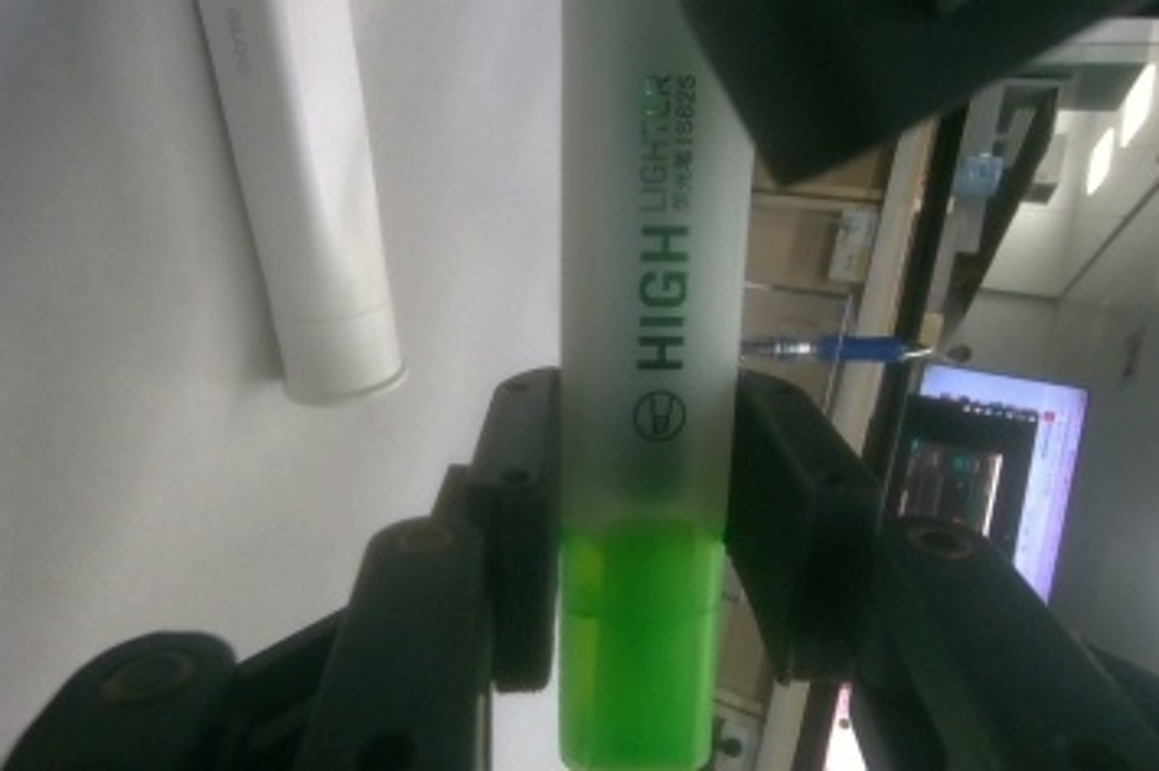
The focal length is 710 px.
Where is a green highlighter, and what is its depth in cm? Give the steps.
Position in the image: (654, 142)
Opposite edges: (563, 378), (736, 378)
Apparent size = 736 - 563 = 173 px
Real size ~ 1.9 cm
Distance = focal length * real size / apparent size = 710 * 1.9 / 173 = 7.8 cm
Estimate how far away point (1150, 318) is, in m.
3.391
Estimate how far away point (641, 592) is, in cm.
8.3
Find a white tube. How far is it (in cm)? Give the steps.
Position in the image: (279, 44)
Opposite edges: (245, 199), (370, 172)
Apparent size = sqrt((370 - 245)**2 + (199 - 172)**2) = 128 px
Real size ~ 2.3 cm
Distance = focal length * real size / apparent size = 710 * 2.3 / 128 = 12.8 cm
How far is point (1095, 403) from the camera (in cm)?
347.6
